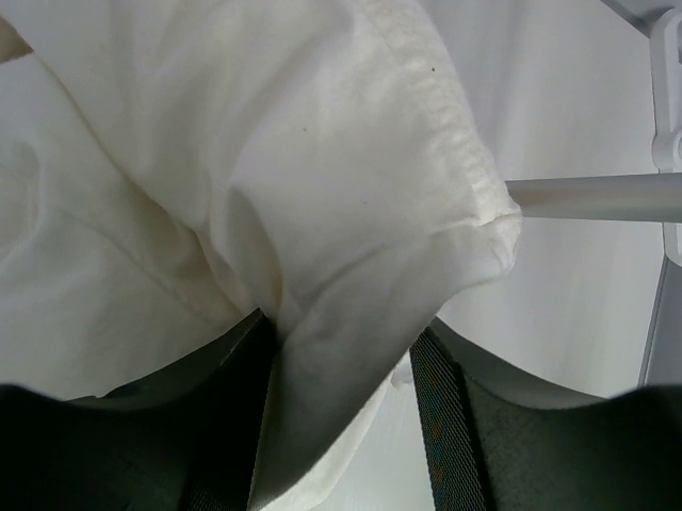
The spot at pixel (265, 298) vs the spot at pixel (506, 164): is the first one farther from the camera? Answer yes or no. no
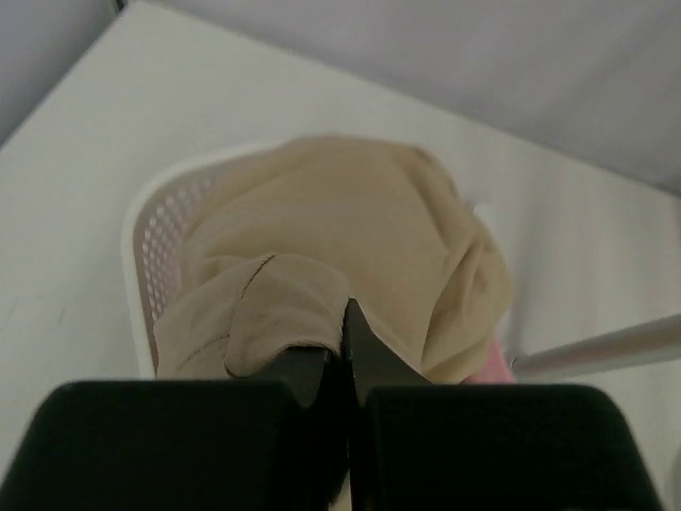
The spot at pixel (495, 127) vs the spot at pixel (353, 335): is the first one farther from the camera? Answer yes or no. yes
